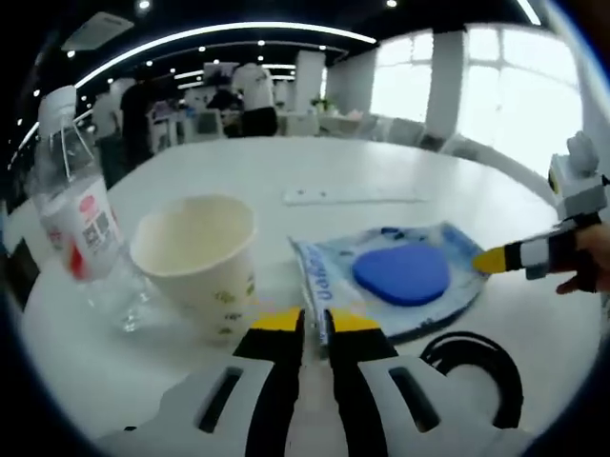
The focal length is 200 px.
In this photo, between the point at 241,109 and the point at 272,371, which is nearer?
the point at 272,371

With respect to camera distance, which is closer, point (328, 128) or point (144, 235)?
point (144, 235)

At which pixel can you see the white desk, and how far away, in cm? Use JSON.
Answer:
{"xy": [400, 189], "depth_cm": 36.7}

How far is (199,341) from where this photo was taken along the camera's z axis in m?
0.106

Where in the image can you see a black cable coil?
[474, 362]

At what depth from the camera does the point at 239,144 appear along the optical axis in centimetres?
63.8

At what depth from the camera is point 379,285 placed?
15.3 cm

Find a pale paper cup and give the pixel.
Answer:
(198, 255)

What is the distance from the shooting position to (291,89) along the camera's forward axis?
15.046 feet

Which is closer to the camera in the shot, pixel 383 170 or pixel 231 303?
pixel 231 303

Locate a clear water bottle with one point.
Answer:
(79, 228)

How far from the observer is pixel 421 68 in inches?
86.74

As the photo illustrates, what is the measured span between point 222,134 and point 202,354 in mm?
2295

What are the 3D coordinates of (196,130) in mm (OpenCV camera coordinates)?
(-1372, -1093, 1917)

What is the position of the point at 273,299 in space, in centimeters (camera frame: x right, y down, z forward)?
(-3.1, 5.9, 14.7)

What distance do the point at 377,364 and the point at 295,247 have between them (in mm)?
130

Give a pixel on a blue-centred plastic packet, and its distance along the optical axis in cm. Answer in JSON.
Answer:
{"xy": [400, 282], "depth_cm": 15.5}

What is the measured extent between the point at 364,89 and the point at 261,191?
4.894 meters

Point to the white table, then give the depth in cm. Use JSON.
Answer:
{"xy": [343, 172], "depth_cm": 41.6}

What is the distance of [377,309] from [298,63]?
5744mm

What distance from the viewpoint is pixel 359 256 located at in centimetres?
18.3

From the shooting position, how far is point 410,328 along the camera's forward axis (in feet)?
0.381

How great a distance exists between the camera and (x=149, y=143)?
1.747 metres
